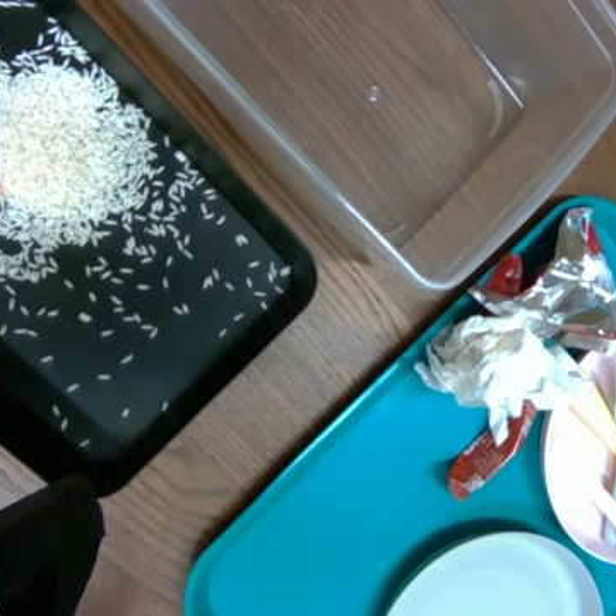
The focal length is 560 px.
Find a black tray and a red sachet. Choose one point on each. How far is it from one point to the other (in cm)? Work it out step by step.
Black tray: pixel (67, 430), depth: about 32.5 cm
Red sachet: pixel (474, 478), depth: about 38.0 cm
Difference across the image: about 25.4 cm
Depth difference = 38.0 - 32.5 = 5.5 cm
Total distance = sqrt(difference across the image^2 + depth difference^2) = sqrt(25.4^2 + 5.5^2) = 26.0 cm
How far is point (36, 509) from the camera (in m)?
0.08
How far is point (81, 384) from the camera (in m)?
0.33
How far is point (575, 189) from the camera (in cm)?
41.2
